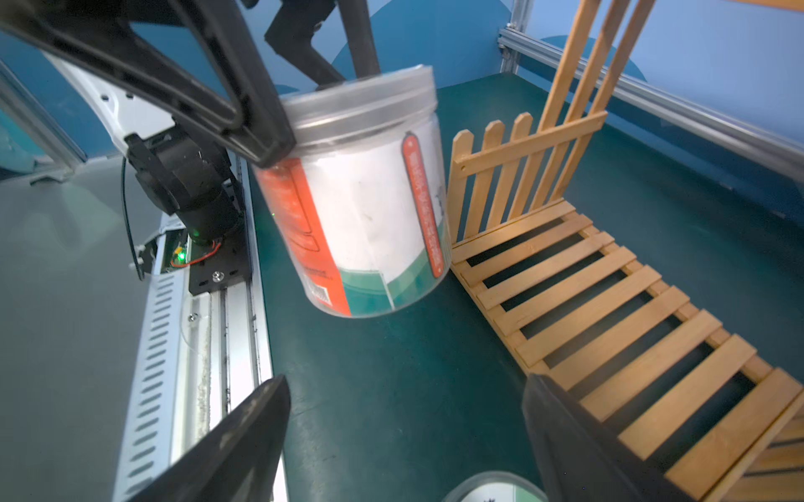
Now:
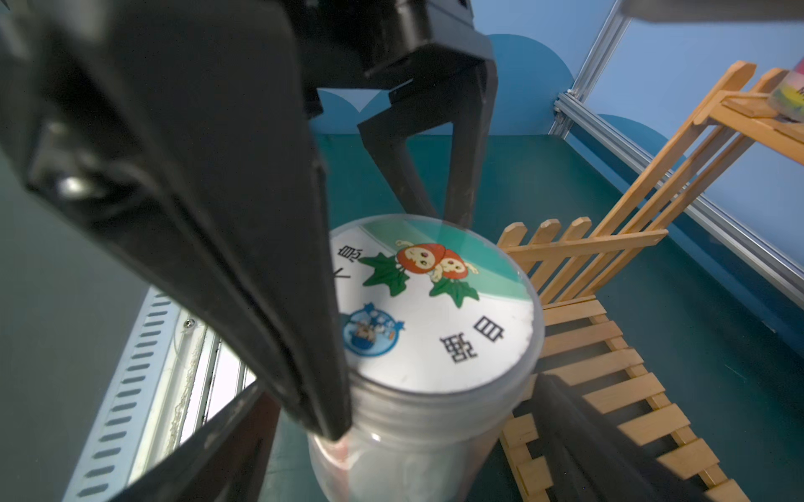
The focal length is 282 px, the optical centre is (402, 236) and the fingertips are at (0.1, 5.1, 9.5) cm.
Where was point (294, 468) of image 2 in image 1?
[319, 405]
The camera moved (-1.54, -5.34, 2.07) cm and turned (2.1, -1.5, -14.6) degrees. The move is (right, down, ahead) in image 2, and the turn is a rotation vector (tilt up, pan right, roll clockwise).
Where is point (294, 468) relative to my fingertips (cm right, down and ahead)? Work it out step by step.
Same point in image 1: (319, 405)
Lens distortion: small
Corrected for the turn = (319, 405) rotated by (-2.1, 1.5, 14.6) degrees = (284, 392)
Disparity in y = 392 - 468 = -76 px
Pixels from centre = 392 - 236 = 156 px
Depth = (focal length * move down - pixels from centre * move ahead) / disparity = (282 * (-5.34) - 156 * 2.07) / (-76) = (-1505.88 - 322.92) / (-76) = -1828.8 / (-76) = 24.1 cm
Right of the camera ≈ -9.3 cm
Down from the camera ≈ 18.6 cm
From the fingertips = (right, down, depth) - fingertips = (-9.3, 18.6, 24.1) - (0.1, 5.1, 9.5) = (-9.4, 13.5, 14.6) cm
Between the fingers? no
